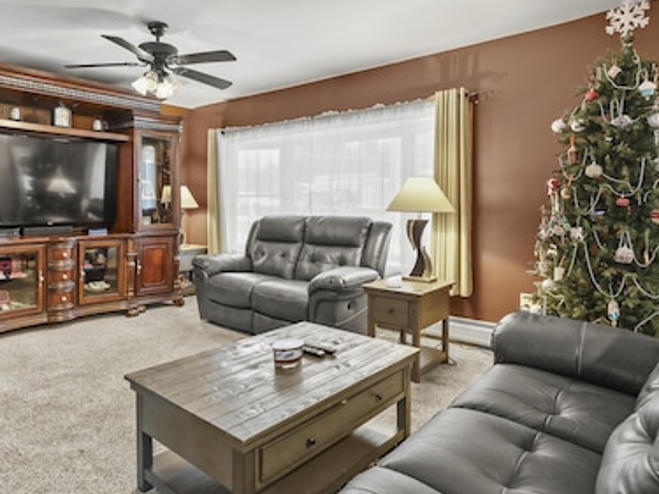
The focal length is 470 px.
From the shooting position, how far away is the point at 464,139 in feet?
13.7

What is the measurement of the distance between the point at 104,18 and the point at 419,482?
338 cm

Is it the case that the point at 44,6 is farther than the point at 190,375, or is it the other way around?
the point at 44,6

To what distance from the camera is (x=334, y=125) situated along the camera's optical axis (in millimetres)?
4959

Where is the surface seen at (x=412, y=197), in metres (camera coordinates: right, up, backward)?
(0.59, 0.38, -3.73)

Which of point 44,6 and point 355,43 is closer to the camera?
point 44,6

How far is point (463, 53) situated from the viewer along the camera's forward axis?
426cm

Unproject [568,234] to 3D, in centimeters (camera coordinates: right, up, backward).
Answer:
(143, 9, -326)

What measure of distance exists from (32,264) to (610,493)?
4.28 metres

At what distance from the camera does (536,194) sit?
4.02 m

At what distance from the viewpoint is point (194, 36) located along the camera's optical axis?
3.55 m

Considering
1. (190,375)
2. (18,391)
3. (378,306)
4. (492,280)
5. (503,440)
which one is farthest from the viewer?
(492,280)

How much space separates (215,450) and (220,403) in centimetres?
17

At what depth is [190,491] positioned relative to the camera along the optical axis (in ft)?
5.98

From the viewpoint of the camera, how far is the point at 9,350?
344 centimetres

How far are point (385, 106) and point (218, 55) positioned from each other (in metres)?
2.05

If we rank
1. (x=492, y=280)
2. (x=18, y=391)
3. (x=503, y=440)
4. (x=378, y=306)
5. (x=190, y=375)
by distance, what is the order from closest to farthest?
(x=503, y=440) → (x=190, y=375) → (x=18, y=391) → (x=378, y=306) → (x=492, y=280)

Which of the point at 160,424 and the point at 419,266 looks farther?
the point at 419,266

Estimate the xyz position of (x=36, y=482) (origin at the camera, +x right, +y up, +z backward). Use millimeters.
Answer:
(-1253, -1009, -1905)

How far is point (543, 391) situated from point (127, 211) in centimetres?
414

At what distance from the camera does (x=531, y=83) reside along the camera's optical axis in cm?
398

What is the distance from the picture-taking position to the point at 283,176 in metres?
5.39

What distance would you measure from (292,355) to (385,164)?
2957mm
